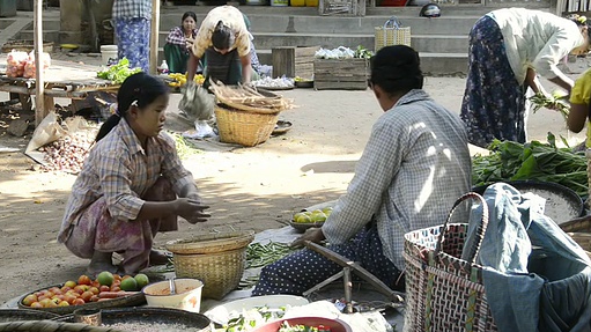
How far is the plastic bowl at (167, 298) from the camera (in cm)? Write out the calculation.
Edges: (142, 289), (201, 296)
Real size ≈ 27.2 cm
Size in pixels = √((201 − 142)² + (296 − 289)²) = 59 px
Focal length ≈ 920 px
Depth = focal length × real size ÷ size in pixels = 920 × 27.2 ÷ 59 = 424.1 cm
